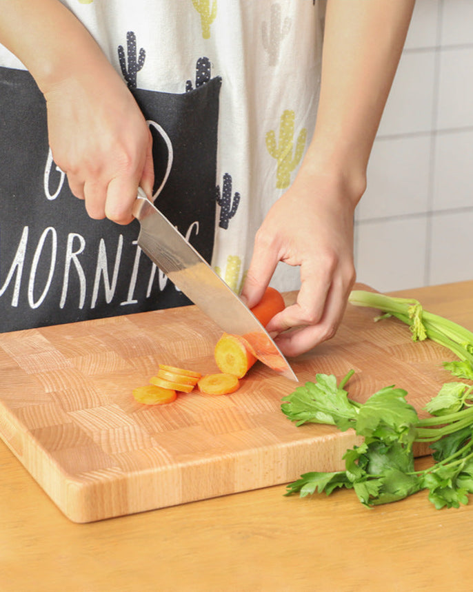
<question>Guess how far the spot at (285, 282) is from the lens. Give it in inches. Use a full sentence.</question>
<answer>The spot at (285, 282) lies at roughly 49.1 inches from the camera.</answer>
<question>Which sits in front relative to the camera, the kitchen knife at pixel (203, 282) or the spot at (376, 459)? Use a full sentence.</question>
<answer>Looking at the kitchen knife at pixel (203, 282) and the spot at (376, 459), the camera sits closer to the spot at (376, 459).</answer>
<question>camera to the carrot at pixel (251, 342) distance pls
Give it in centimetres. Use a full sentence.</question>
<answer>The depth of the carrot at pixel (251, 342) is 100.2 centimetres.</answer>
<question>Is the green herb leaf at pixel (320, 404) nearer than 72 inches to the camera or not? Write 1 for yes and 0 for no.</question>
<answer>1</answer>
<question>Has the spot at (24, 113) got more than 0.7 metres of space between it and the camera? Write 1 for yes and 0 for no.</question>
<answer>1</answer>
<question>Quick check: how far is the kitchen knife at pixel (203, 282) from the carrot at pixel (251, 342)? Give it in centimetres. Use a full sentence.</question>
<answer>The actual distance between the kitchen knife at pixel (203, 282) and the carrot at pixel (251, 342) is close to 6.4 centimetres.</answer>
